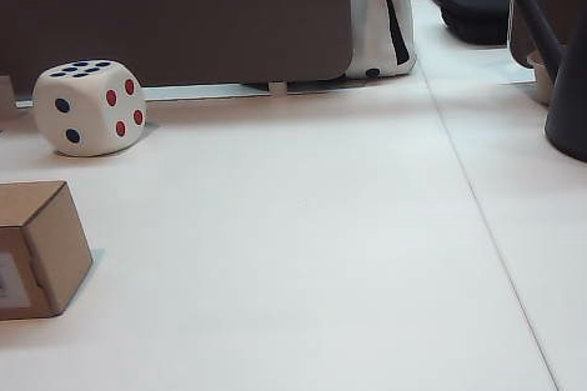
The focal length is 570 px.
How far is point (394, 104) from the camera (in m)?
0.702
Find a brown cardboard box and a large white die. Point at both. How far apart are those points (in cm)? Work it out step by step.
Brown cardboard box: pixel (23, 246), depth: about 33.8 cm
Large white die: pixel (89, 106), depth: about 56.3 cm
Gap in the image plane: about 14.7 cm
Depth gap = 56.3 - 33.8 = 22.5 cm
Distance = sqrt(gap in the image plane^2 + depth gap^2) = sqrt(14.7^2 + 22.5^2) = 26.9 cm
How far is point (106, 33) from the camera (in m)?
0.698
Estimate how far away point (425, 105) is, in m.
0.692
